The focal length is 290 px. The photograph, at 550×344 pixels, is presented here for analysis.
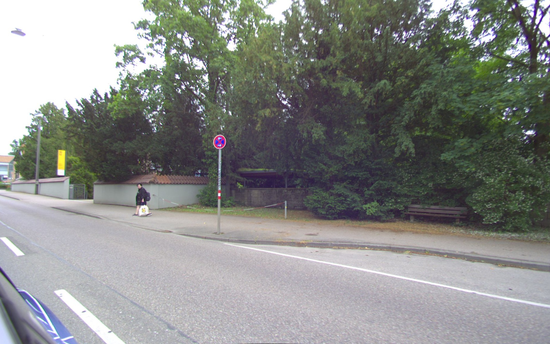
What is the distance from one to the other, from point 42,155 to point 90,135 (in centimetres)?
3150

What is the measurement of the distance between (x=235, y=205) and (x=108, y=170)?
8276mm

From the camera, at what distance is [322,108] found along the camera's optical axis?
12.8 meters

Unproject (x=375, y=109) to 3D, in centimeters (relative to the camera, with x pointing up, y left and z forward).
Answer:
(255, -451, 1229)

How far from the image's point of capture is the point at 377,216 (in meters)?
11.4

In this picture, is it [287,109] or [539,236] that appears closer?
[539,236]

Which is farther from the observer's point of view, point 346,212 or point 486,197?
point 346,212

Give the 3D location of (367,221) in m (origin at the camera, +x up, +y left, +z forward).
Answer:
(-1.91, -3.77, 11.18)

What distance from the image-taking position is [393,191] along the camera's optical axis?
13.3m

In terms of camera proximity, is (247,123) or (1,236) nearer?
(1,236)

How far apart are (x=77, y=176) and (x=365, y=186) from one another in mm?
30244

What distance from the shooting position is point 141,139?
17.4 metres

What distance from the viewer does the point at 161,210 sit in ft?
52.4

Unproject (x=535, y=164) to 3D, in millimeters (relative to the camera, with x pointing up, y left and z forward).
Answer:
(199, -8518, 9196)

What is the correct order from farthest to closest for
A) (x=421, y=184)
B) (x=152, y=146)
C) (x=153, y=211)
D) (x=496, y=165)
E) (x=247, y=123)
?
(x=152, y=146) → (x=153, y=211) → (x=247, y=123) → (x=421, y=184) → (x=496, y=165)

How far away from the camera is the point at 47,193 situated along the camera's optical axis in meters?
32.2

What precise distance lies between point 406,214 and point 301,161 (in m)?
5.33

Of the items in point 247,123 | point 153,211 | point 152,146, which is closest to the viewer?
point 247,123

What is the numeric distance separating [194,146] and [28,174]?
36317 mm

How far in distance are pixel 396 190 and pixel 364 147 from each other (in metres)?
2.06

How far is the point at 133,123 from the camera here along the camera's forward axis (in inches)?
691

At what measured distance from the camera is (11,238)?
7549 mm

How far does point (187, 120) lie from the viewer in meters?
22.0
